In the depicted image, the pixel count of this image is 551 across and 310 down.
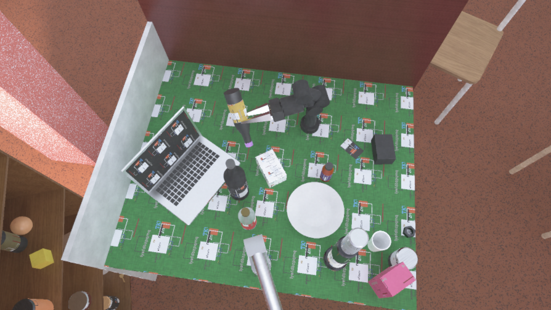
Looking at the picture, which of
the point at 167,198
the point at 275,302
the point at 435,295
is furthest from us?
the point at 435,295

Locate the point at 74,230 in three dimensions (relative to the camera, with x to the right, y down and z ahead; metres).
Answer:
(-0.630, 0.236, 1.121)

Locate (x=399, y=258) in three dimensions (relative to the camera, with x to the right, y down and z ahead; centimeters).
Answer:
(41.9, 35.0, 120.6)

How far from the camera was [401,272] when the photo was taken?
3.721 ft

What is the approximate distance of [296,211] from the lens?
137.8cm

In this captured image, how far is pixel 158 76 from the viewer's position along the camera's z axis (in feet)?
5.21

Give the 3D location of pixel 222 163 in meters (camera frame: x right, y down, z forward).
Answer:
(-0.215, 0.033, 1.456)

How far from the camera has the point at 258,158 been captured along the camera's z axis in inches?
55.57

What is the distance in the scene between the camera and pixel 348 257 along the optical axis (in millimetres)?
1046

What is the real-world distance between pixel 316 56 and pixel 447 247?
125.2cm

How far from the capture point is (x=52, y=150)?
1.98m

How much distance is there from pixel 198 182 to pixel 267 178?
280 mm

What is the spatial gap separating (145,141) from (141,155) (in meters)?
0.25

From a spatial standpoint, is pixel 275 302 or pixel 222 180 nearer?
pixel 275 302

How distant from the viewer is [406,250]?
121.6 centimetres

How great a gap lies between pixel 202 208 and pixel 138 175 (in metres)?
0.27

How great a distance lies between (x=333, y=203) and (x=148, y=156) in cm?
71.7

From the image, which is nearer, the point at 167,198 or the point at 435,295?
the point at 167,198

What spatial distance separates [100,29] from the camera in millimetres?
2540

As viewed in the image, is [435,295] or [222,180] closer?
[222,180]

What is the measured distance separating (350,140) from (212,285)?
1.04 meters

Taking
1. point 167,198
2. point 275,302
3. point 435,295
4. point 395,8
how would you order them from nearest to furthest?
point 275,302 < point 395,8 < point 167,198 < point 435,295

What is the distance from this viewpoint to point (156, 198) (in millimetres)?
1398
